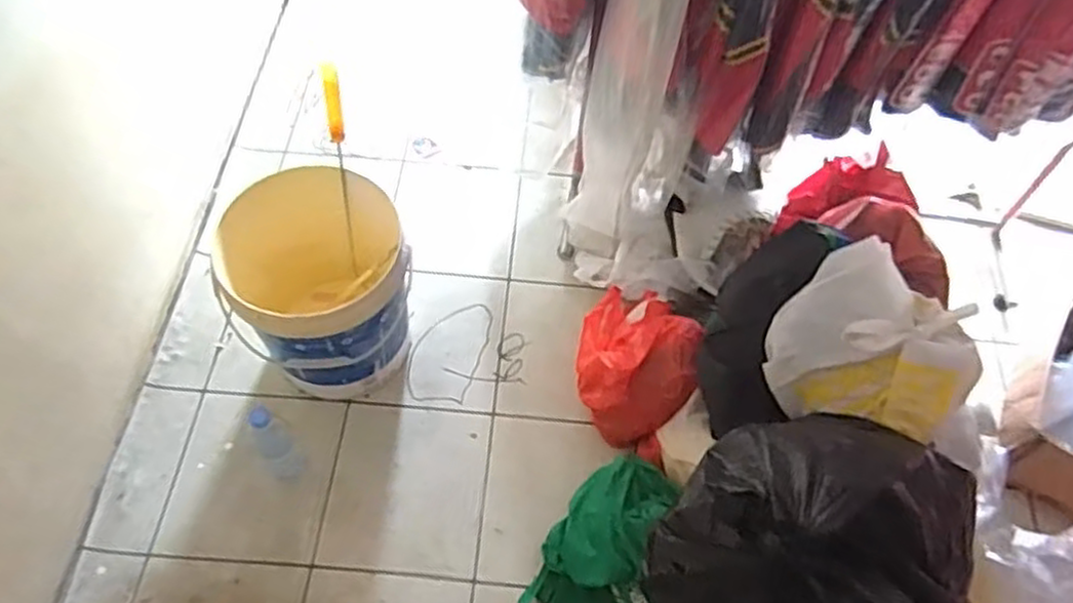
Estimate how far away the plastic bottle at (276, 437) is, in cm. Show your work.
Opposite edges: (253, 406), (296, 477)
Real size ≈ 14.3 cm
Size in pixels = √((296 − 253)² + (477 − 406)²) = 83 px
Focal length ≈ 740 px
Depth = focal length × real size ÷ size in pixels = 740 × 14.3 ÷ 83 = 127.5 cm
